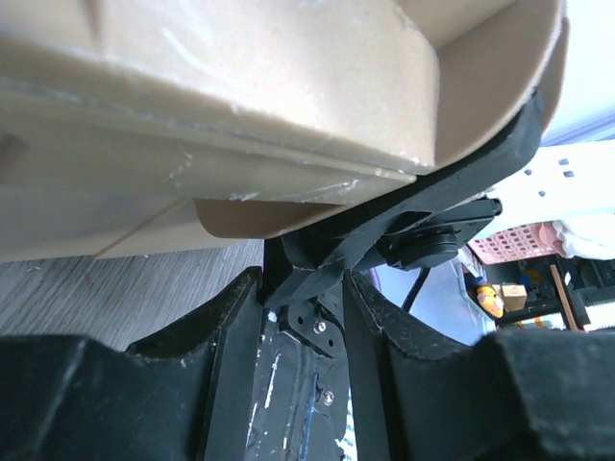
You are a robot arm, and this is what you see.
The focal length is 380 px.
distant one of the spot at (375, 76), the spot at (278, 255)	spot at (278, 255)
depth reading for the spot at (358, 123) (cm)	5.7
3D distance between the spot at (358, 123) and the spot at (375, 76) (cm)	1.0
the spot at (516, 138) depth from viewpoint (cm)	9.3
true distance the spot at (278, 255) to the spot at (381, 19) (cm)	8.6
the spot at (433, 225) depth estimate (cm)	25.1
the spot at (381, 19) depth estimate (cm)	6.2
